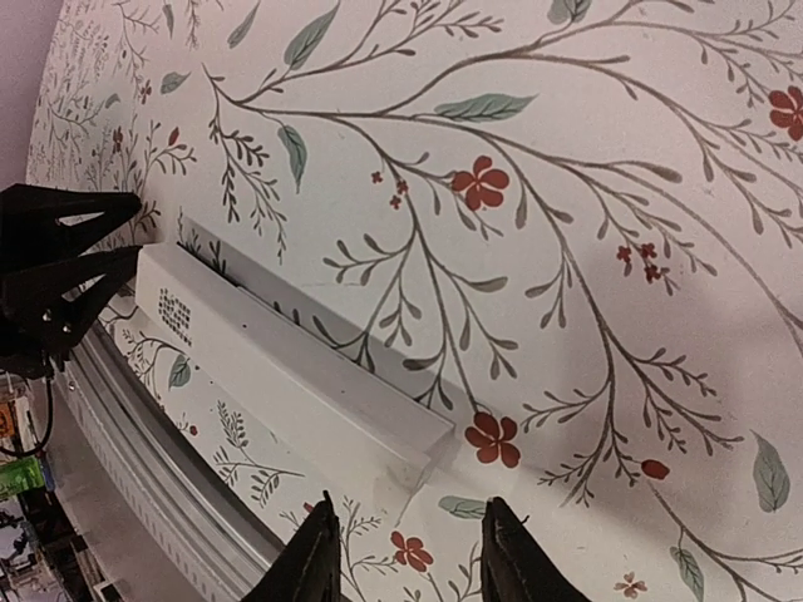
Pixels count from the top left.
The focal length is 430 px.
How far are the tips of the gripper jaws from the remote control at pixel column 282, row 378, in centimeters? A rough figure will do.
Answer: 6 centimeters
